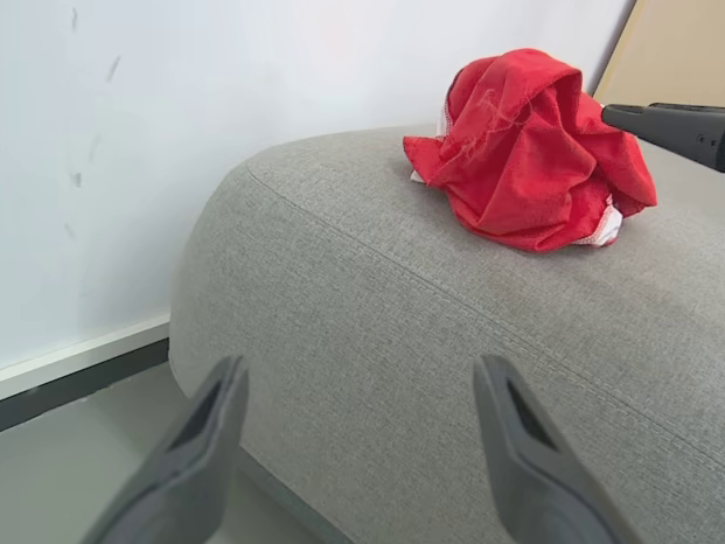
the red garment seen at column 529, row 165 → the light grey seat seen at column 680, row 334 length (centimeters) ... 14.7
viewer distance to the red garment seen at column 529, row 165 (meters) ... 0.365
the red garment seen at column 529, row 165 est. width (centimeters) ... 11.9
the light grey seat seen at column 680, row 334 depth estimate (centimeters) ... 36.4
